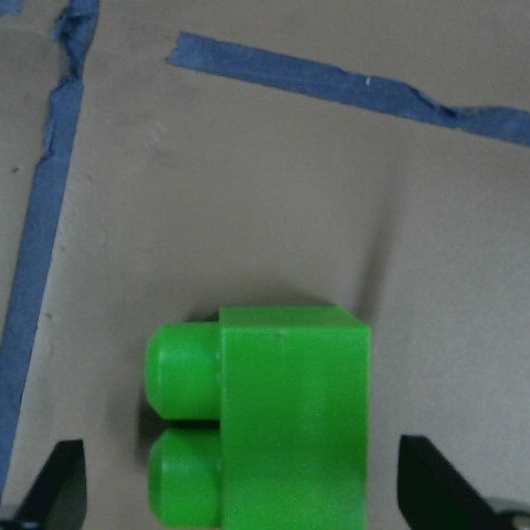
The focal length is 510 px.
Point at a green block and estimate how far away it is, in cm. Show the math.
Location: (278, 372)
Opposite edges: (163, 418), (367, 418)
Size in the image = 367 - 163 = 204 px
Physical size ~ 5.3 cm
Distance from the camera = focal length * physical size / size in the image = 510 * 5.3 / 204 = 13.2 cm
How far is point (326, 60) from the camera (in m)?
0.15
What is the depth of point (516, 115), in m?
0.15
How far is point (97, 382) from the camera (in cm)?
16.5
